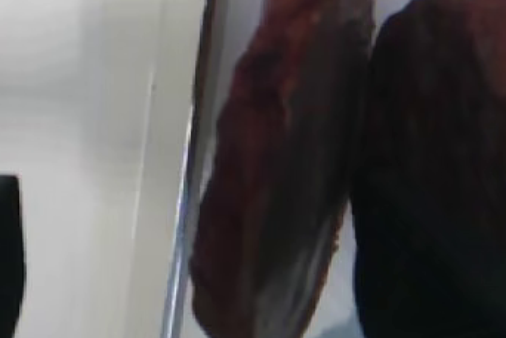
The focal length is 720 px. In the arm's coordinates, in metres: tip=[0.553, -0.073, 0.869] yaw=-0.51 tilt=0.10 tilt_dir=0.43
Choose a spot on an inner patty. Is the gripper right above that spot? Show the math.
Inner patty: at (286, 243)
Going straight down, the gripper lands at: (188, 213)
Gap right in the picture: about 0.017 m
Gap up in the picture: about -0.006 m
Picture right, in the arm's axes = (cos(yaw), sin(yaw)) = (cos(-0.51), sin(-0.51)) = (0.873, -0.488)
Picture up, in the arm's axes = (-sin(yaw), cos(yaw)) = (0.488, 0.873)
Move = gap right * picture right + gap up * picture up = 0.017 * (0.873, -0.488) + (-0.006) * (0.488, 0.873) = (0.012, -0.014) m
New position = tip + move = (0.553, -0.073) + (0.012, -0.014) = (0.565, -0.087) m
Length of the move = sqrt(0.012^2 + (-0.014)^2) = 0.018 m
Lined up (within 0.02 m)? 0.018 < 0.02, so yes
